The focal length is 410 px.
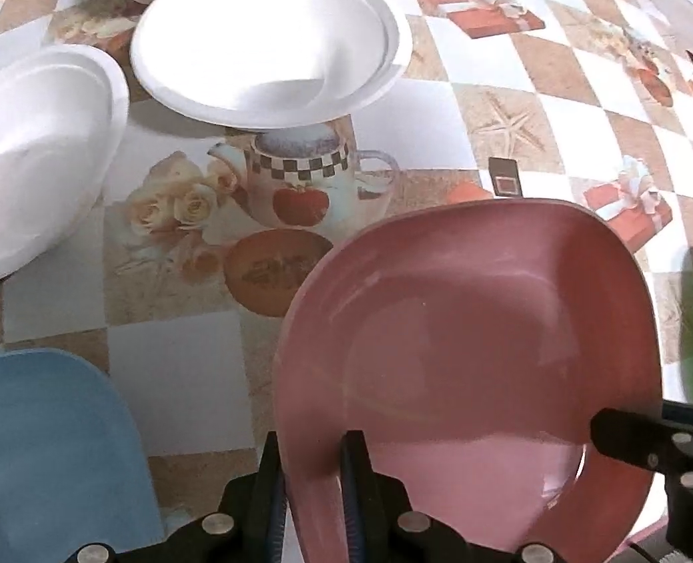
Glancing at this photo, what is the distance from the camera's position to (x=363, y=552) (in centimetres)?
6.9

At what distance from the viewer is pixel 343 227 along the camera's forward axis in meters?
0.192

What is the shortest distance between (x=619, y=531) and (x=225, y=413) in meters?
0.190

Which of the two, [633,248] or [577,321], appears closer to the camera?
[577,321]

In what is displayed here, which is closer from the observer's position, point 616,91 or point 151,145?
point 151,145

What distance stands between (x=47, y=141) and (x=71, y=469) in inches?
7.11

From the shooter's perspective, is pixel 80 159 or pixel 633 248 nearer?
pixel 80 159

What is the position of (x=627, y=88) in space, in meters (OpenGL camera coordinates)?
(0.224, 0.162, -0.246)

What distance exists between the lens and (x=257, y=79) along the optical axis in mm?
202

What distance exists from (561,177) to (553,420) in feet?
0.456

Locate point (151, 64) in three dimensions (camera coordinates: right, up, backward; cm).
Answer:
(-10.3, 12.4, -18.6)

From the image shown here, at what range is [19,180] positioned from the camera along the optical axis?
177 millimetres

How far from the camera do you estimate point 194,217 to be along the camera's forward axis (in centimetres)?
18.5

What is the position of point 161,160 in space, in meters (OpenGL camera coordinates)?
(-0.091, 0.064, -0.188)

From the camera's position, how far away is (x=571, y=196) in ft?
0.706

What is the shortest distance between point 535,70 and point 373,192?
156 mm

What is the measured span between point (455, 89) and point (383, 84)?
0.046m

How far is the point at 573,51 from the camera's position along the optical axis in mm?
242

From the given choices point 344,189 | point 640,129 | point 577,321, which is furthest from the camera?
point 640,129

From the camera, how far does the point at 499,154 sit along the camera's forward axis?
212 millimetres

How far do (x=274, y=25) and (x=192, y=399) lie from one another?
0.213 m

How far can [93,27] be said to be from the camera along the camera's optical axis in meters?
0.200

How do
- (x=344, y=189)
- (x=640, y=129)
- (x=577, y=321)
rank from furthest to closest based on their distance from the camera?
(x=640, y=129)
(x=344, y=189)
(x=577, y=321)
